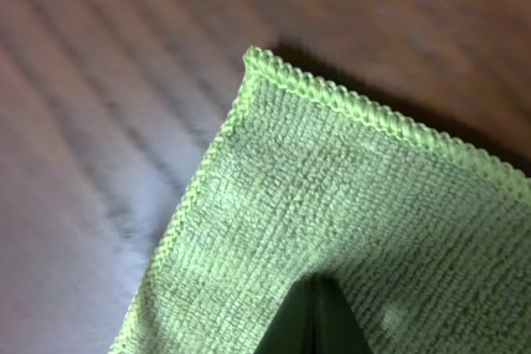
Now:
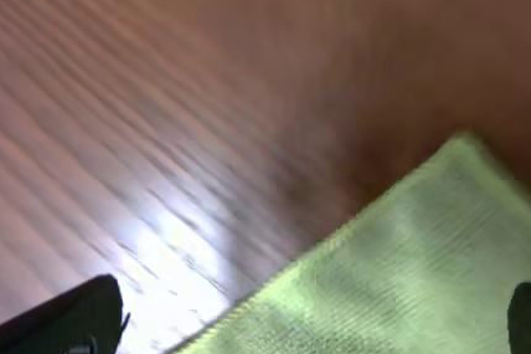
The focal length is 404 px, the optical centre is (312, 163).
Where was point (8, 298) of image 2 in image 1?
[115, 212]
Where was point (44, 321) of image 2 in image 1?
on the gripper
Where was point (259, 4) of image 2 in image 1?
out of view
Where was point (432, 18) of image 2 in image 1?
out of view
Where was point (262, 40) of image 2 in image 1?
out of view
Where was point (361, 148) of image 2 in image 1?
out of view
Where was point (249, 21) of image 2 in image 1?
out of view
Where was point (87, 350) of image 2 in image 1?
on the gripper
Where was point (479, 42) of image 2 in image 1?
out of view
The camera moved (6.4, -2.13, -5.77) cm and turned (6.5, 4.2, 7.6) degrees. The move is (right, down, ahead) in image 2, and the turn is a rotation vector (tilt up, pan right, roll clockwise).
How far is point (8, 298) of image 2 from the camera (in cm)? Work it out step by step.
In image 1: (115, 212)
Lens distortion: small
With the camera's turn undone = (115, 212) rotated by (-6.5, -4.2, -7.6) degrees = (83, 292)
Parallax in x = 83 − 8 = 75 px
Pixels from centre = 83 − 312 = -229 px
Depth = (focal length × move right − pixels from centre × move ahead) ÷ parallax = (404 × 6.4 − (-229) × (-5.77)) ÷ 75 = (2585.6 − 1321.33) ÷ 75 = 1264.27 ÷ 75 = 16.9 cm
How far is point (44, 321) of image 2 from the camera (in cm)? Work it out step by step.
In image 1: it moves with the camera, so can't triangulate
Depth by eye ≈ 7.0 cm
